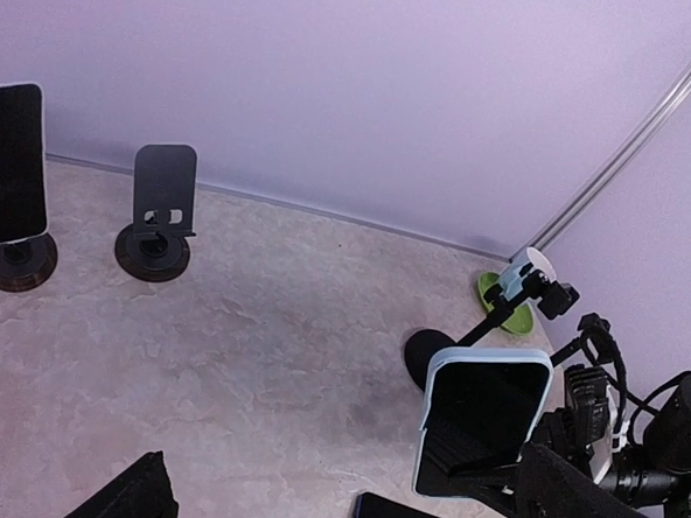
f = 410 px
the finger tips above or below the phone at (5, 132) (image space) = below
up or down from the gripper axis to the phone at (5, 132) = up
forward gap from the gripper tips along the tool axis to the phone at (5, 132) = 23 cm
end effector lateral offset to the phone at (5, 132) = left by 29 cm
